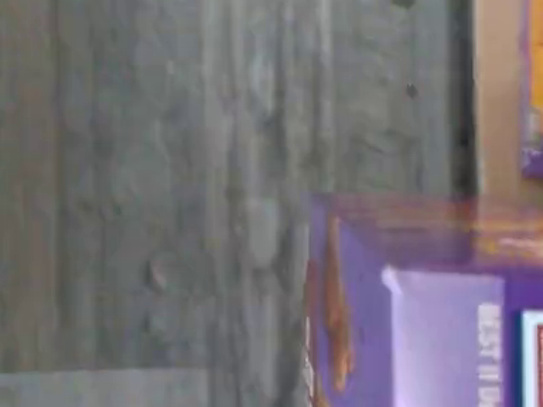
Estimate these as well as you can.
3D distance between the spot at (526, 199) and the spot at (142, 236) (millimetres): 208
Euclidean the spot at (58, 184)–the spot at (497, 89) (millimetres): 241
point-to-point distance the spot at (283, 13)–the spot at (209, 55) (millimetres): 48
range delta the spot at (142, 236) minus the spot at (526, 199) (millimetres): 63
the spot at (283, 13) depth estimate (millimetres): 482
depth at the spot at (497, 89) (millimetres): 415
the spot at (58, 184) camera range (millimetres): 477
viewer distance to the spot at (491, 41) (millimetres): 416
